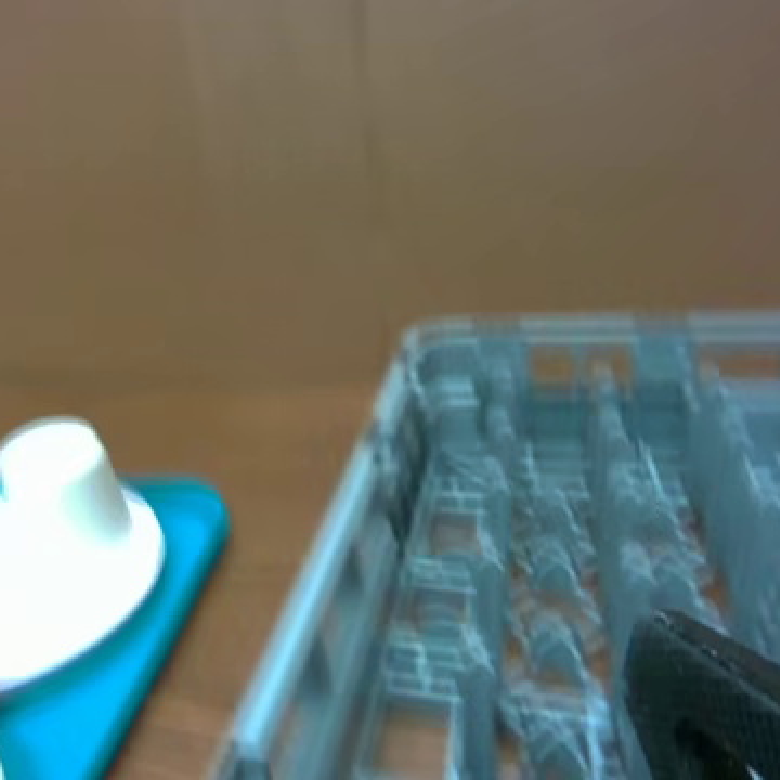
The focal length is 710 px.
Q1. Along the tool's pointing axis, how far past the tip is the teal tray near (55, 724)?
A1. About 15.7 centimeters.

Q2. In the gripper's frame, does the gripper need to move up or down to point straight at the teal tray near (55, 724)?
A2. It's down.

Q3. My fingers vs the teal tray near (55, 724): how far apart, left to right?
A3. I'd say 11.3 centimeters to the left.

